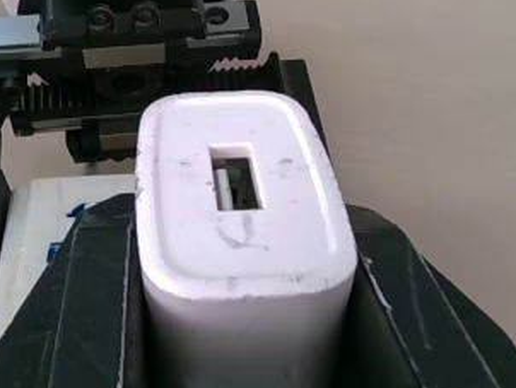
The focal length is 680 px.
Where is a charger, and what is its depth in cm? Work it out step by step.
Pixel: (241, 260)
Endpoints: (151, 316), (346, 309)
Span in the image = sqrt((346 - 151)^2 + (316 - 309)^2) = 195 px
True span: about 2.0 cm
Distance = focal length * true span / span in the image = 680 * 2.0 / 195 = 7.0 cm
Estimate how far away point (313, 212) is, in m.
0.075
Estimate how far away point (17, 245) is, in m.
0.131
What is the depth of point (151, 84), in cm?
16.1
